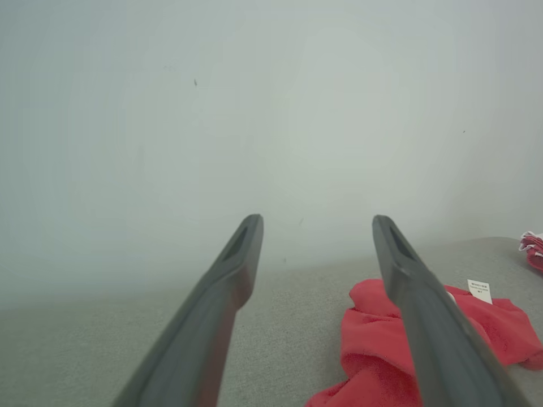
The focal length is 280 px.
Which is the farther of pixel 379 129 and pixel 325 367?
pixel 379 129

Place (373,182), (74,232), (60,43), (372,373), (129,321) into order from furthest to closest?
(373,182), (74,232), (60,43), (129,321), (372,373)

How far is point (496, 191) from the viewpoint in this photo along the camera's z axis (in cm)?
67.5

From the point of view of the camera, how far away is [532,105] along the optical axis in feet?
1.99

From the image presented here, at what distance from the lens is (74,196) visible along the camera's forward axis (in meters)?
0.45

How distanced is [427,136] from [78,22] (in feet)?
2.04

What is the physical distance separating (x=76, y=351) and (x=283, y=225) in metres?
0.37

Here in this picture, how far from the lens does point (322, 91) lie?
47.8 centimetres

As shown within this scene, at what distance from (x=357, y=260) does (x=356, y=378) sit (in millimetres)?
262

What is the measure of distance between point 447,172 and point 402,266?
66.4cm

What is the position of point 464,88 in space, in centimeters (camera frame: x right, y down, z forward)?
(41.7, -25.2, 54.4)

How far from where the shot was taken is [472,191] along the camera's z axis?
2.140ft

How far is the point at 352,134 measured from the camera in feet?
1.70

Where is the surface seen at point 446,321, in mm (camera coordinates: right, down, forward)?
(42, 29, 59)

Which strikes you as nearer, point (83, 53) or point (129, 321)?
point (129, 321)

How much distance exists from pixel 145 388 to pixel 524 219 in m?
1.07

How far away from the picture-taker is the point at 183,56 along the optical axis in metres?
0.41

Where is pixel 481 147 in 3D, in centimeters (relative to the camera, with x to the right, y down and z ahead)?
(51.6, -14.0, 61.0)

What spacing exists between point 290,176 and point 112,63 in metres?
0.31

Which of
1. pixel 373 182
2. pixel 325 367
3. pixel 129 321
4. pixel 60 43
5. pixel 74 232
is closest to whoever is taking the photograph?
pixel 325 367

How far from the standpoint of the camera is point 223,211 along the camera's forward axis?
51.0cm

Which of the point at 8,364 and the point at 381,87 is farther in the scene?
the point at 381,87

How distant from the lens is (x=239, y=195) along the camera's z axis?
50.7 cm
